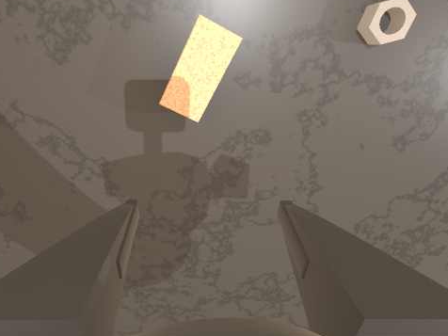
1. How far across, left or right, is the nut at pixel x=396, y=23 from the jaws, in mm?
right: 164
2. Is the target, the surface at x=416, y=184, left or right of where the fingers are?
right
3. What's the tool-frame vertical offset between the gripper's line and the box at pixel x=200, y=69, in mm?
up: 40
4. To grab the surface at x=340, y=53, do I steer left or right?
right
5. Measure the sideways offset of the surface at x=381, y=84 from the jaws. Measure in mm.
right: 170
6. How much further along its pointing direction must the tool tip go to reach the level of the nut at pixel x=396, y=23, in mm?
139
